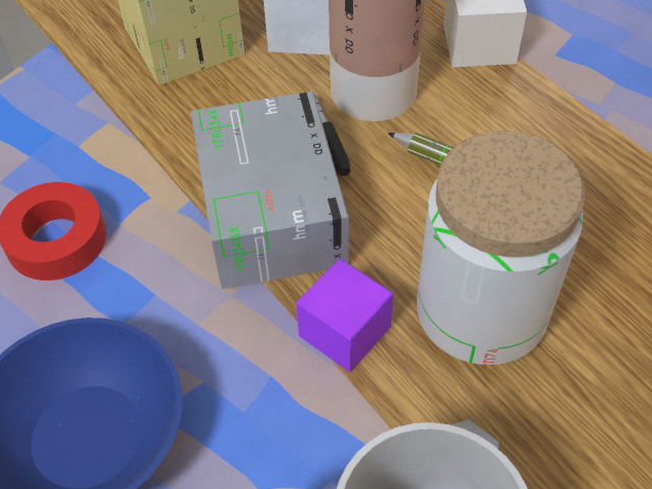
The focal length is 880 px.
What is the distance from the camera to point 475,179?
41.3 centimetres

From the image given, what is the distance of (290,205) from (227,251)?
43 millimetres

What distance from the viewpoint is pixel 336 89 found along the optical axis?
59.2 cm

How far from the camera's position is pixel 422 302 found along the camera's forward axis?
478 millimetres

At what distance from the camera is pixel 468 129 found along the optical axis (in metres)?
0.59

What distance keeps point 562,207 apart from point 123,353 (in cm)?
24.1

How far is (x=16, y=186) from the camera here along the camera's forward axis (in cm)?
57.0

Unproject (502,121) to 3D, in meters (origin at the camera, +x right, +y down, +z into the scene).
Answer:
(0.119, -0.083, 0.593)

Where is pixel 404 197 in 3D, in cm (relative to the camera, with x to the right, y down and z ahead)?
(4.9, -2.9, 55.5)

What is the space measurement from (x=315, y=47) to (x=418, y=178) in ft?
0.45

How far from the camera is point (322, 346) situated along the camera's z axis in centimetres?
48.3

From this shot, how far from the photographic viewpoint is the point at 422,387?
0.48m

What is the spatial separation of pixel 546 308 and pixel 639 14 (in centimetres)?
31.6

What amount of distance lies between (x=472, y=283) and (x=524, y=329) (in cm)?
5.1

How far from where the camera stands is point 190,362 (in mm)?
492

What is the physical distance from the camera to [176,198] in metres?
0.56

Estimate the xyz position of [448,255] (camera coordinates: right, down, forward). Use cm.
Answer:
(5.8, 0.5, 41.9)

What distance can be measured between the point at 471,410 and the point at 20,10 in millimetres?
1781
